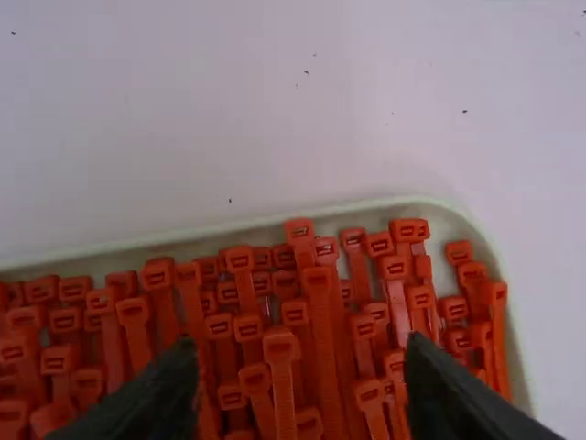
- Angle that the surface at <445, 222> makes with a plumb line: 62°
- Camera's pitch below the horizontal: 79°
